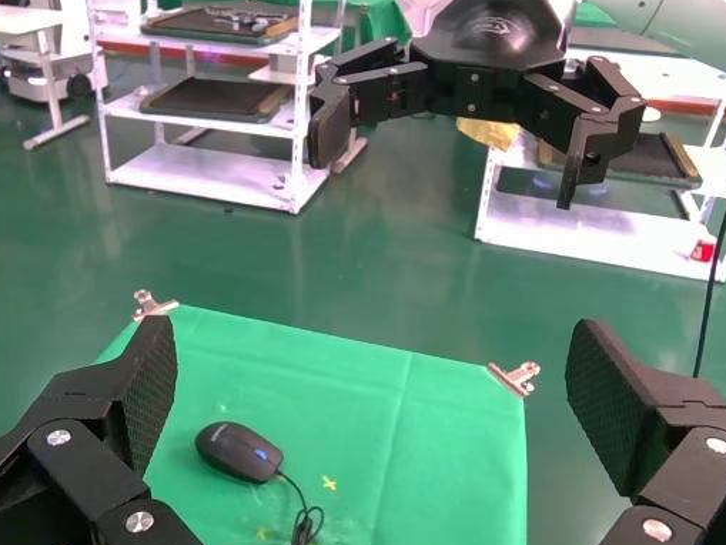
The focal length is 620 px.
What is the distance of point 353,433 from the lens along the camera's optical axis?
2.603 feet

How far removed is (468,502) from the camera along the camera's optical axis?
71.2 centimetres

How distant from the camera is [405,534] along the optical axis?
2.196 feet

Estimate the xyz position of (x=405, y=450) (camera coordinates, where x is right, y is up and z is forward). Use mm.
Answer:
(53, -224, 775)

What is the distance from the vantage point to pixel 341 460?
0.751 m

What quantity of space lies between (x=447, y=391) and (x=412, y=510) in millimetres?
218

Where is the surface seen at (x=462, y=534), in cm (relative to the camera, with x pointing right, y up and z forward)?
(10.9, -28.9, 67.6)

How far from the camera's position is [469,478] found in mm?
745

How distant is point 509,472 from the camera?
0.761 meters

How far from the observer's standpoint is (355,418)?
815mm

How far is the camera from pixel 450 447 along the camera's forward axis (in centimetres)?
78.6

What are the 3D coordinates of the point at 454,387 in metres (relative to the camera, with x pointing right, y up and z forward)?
(0.130, -0.165, 0.891)

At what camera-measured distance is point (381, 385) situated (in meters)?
0.876
